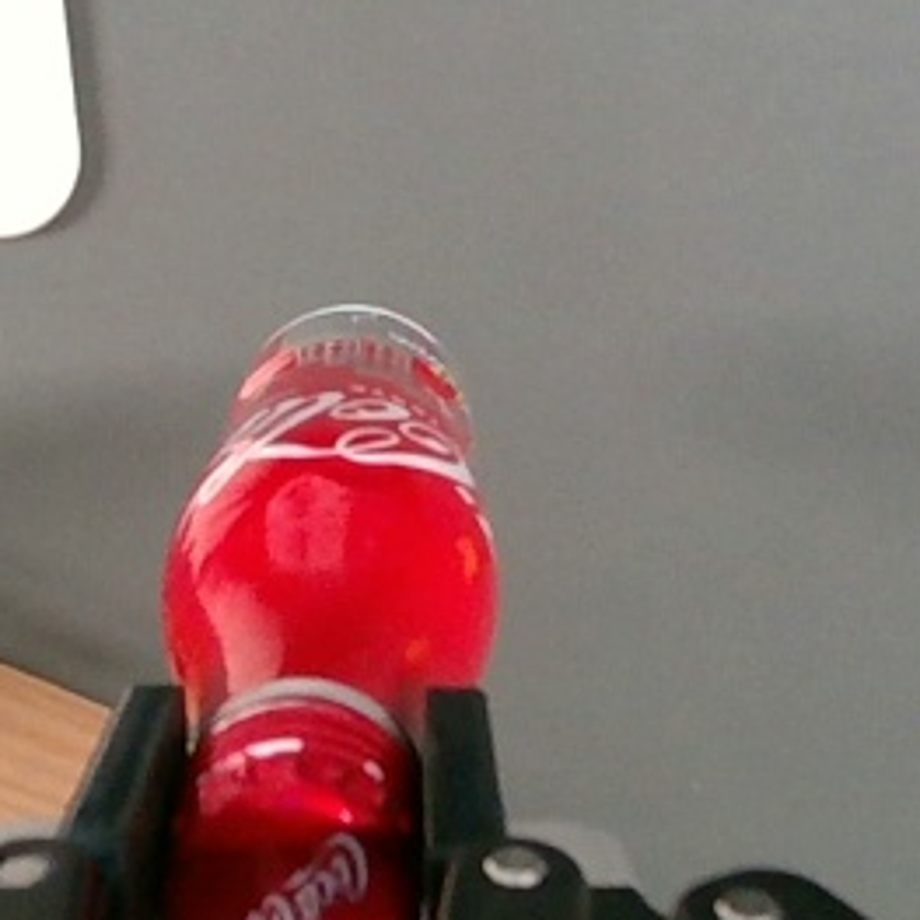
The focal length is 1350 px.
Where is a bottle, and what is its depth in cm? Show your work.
Position in the image: (327, 599)
Edge pixels: (173, 664), (480, 664)
Apparent span = 480 - 173 = 307 px
Real span ≈ 4.4 cm
Distance = focal length * real span / apparent span = 1350 * 4.4 / 307 = 19.3 cm
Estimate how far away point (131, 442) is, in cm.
57.8
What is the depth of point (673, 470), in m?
0.573
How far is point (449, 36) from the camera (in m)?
0.536
